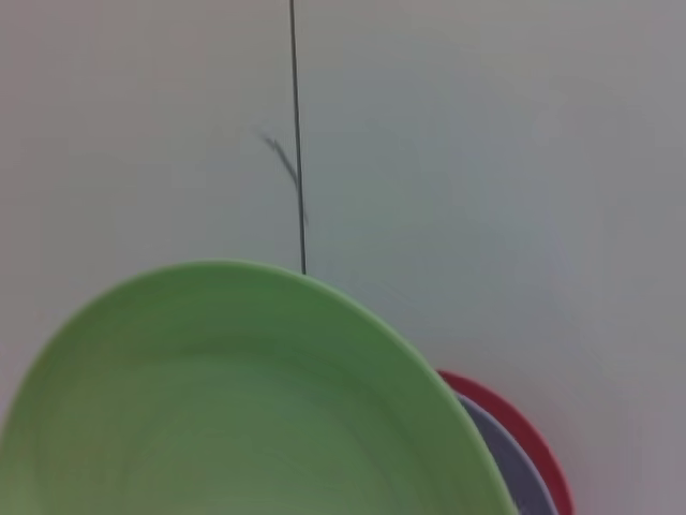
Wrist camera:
Question: Can you tell how far pixel x=656, y=310 is from the camera (centimetres)? Tell me briefly.
Answer: About 44.1 cm from the camera.

Question: the depth at pixel x=659, y=488 (centimetres)? Tell me briefly.
Answer: Roughly 43.7 cm from the viewpoint.

Question: Please give distance of pixel x=397, y=277 from pixel x=659, y=488. I need it in centimetres. Tell me briefly.
Answer: The distance is about 22.9 cm.

Question: Checking: how far is pixel x=655, y=262 from pixel x=274, y=65 (centimetres)? Tell me briefly.
Answer: They're about 33.1 cm apart.

Question: Give me the range from the camera to pixel x=655, y=262. I need it in centimetres. Tell me briefly.
Answer: Pixel x=655, y=262 sits about 44.2 cm away.

Question: Could you tell me how far apart pixel x=68, y=302 and pixel x=592, y=319 really are (centimetres)? Tell me briefly.
Answer: It's about 44.1 cm.

